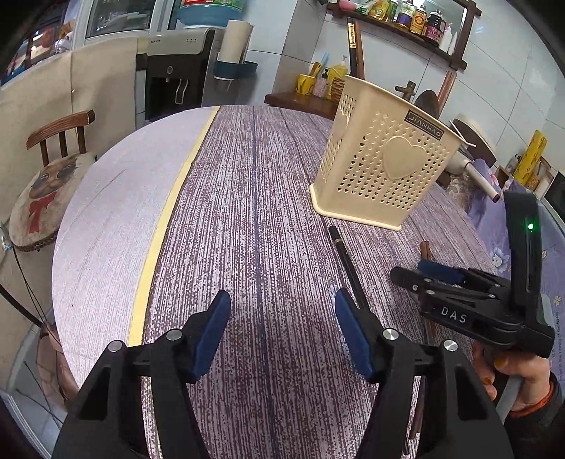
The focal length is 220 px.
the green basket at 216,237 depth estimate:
not in this picture
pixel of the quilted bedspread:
no quilted bedspread in view
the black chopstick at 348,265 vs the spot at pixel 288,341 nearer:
the spot at pixel 288,341
